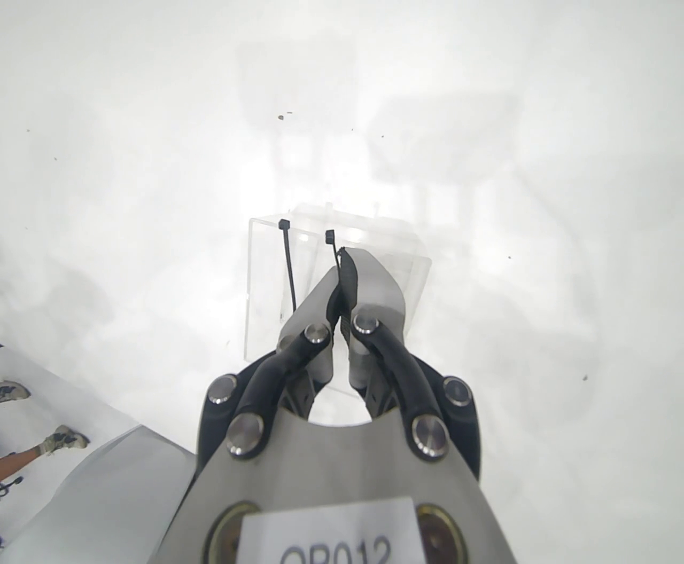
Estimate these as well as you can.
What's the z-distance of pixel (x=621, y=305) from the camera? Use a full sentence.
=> Seen from the camera, pixel (x=621, y=305) lies at a depth of 0.131 m.
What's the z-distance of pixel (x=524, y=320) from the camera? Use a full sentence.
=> Seen from the camera, pixel (x=524, y=320) lies at a depth of 0.146 m.
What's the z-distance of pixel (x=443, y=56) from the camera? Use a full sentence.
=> Seen from the camera, pixel (x=443, y=56) lies at a depth of 0.110 m.
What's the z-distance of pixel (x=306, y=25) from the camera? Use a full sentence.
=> Seen from the camera, pixel (x=306, y=25) lies at a depth of 0.119 m.
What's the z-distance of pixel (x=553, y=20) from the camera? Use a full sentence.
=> Seen from the camera, pixel (x=553, y=20) lies at a depth of 0.098 m.
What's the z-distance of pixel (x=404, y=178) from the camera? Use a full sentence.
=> Seen from the camera, pixel (x=404, y=178) lies at a depth of 0.133 m.
